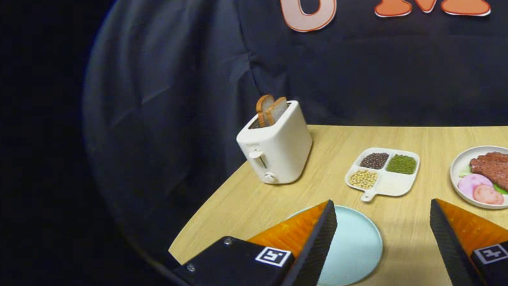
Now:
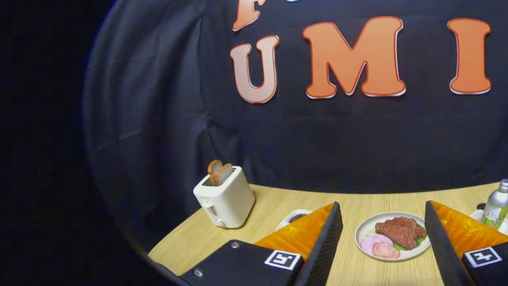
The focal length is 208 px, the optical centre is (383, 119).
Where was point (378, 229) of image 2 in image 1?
[474, 167]
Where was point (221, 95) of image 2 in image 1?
[264, 33]
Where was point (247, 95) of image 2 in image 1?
[298, 25]
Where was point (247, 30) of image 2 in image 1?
out of view
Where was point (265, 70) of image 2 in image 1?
out of view
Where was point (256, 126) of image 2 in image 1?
[311, 58]
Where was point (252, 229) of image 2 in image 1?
[312, 180]
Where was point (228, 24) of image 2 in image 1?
out of view
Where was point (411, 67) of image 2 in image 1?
out of view
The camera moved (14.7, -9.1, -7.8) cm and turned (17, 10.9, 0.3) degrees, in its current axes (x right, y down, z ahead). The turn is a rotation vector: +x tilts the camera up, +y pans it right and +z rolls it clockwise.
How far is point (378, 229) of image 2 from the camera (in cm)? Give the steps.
In image 1: (474, 167)
Lens distortion: too large to triangulate
Depth by eye: about 50.3 cm
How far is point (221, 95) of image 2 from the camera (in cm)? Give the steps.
In image 1: (264, 33)
Lens distortion: too large to triangulate
Depth by eye: about 84.9 cm
